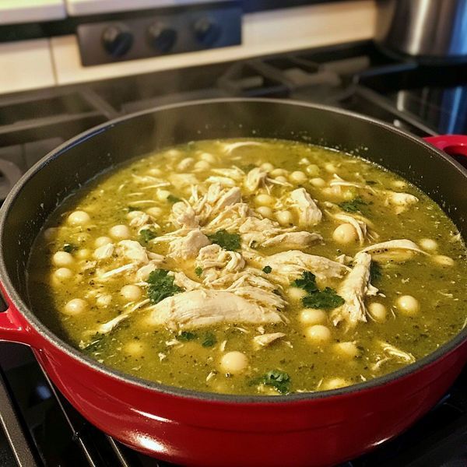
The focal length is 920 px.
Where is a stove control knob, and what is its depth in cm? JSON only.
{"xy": [117, 40], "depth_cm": 121.6}
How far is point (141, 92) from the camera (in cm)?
126.4
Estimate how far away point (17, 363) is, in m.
0.84
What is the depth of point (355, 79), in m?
1.25
